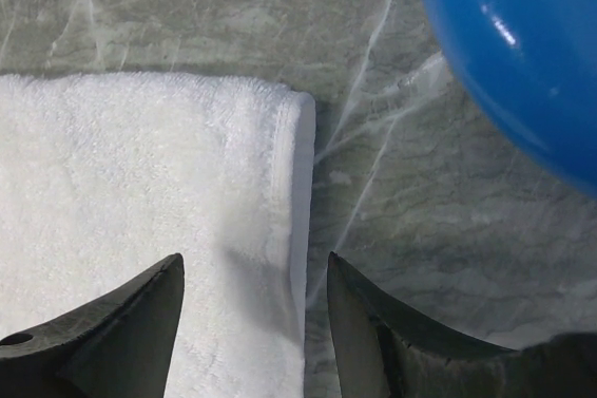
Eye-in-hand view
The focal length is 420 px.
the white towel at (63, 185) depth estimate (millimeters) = 186
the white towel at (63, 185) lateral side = left
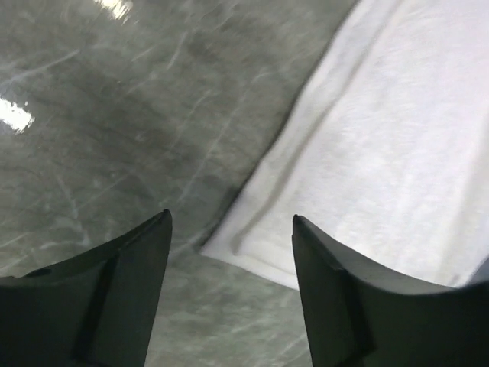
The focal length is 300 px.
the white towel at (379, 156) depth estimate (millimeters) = 239
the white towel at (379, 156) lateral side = right
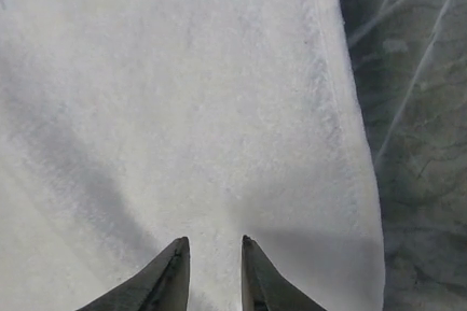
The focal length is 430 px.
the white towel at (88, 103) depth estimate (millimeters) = 197
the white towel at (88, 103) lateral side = left
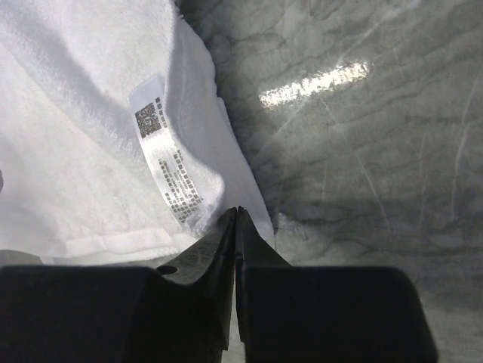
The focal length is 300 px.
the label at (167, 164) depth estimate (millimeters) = 156
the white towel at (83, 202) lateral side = left
